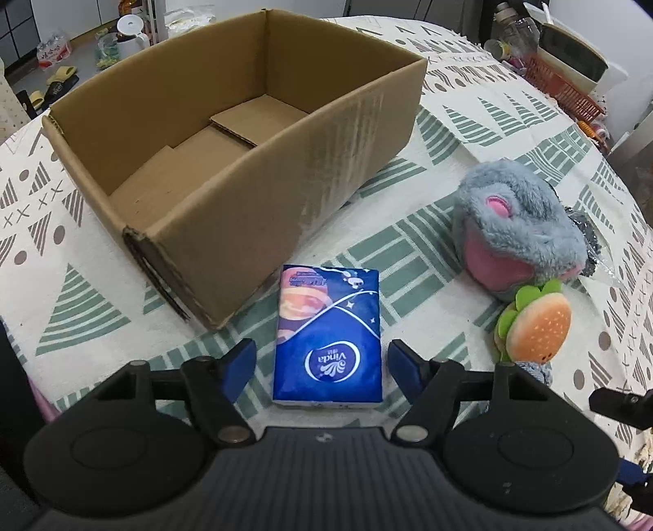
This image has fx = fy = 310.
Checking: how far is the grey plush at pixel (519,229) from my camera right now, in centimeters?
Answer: Roughly 13.6 cm from the viewpoint.
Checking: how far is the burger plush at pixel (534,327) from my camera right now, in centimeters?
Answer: Roughly 13.6 cm from the viewpoint.
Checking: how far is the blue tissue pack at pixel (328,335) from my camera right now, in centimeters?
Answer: Roughly 13.4 cm from the viewpoint.
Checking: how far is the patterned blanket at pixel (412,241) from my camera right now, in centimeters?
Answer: Roughly 19.3 cm from the viewpoint.
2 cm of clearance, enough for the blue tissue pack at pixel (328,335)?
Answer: no
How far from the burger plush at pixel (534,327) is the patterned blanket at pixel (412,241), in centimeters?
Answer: Roughly 9.5 cm in a straight line.
